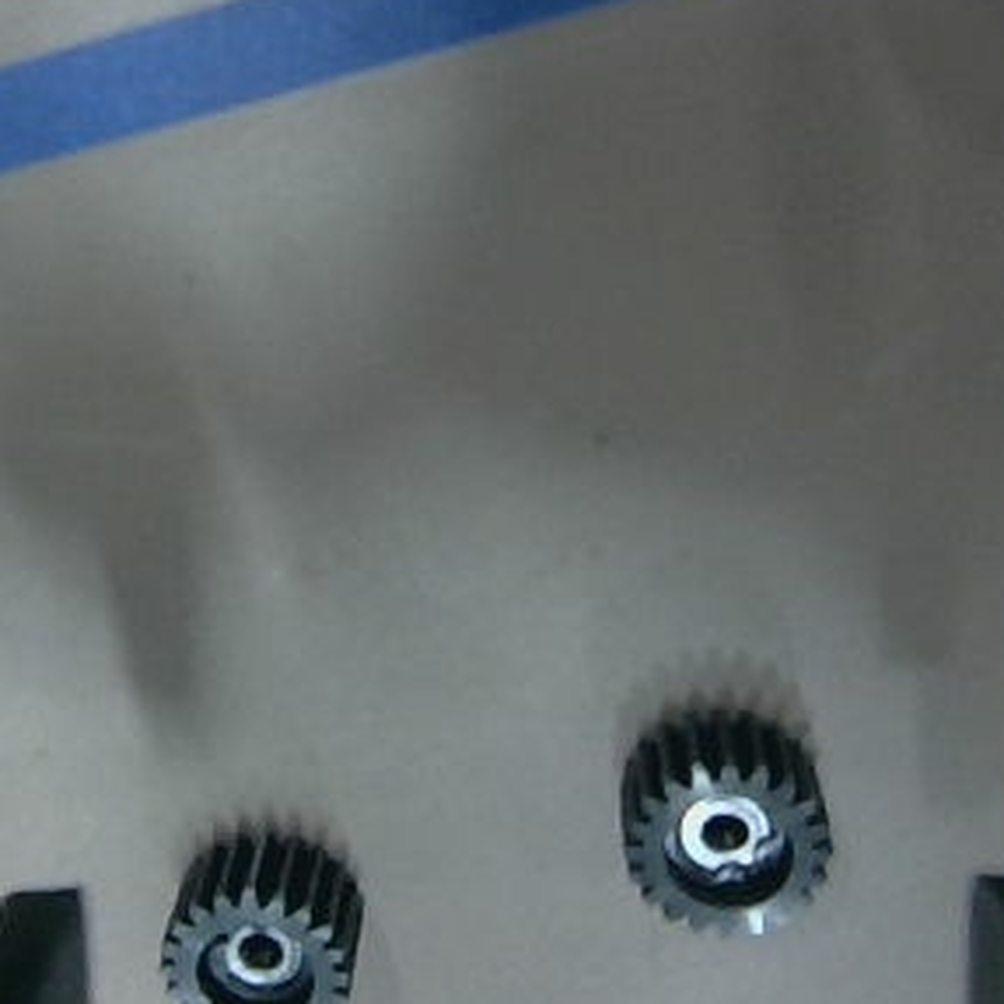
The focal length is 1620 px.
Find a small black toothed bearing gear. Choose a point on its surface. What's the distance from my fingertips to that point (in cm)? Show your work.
Where the fingertips would meet: at (519, 934), depth ~ 16.0 cm
Small black toothed bearing gear: at (264, 932), depth ~ 18.3 cm
Ahead = object depth - fingertip depth = 18.3 - 16.0 = 2.3 cm
Right of the fingertips ~ -2.7 cm
Down from the fingertips ~ 0.8 cm
Distance = sqrt(ahead**2 + right**2 + down**2) = sqrt(2.3**2 + (-2.7)**2 + 0.8**2) = 3.6 cm
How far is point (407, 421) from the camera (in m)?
0.167
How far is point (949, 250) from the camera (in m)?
0.156
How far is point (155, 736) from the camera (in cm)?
18.1
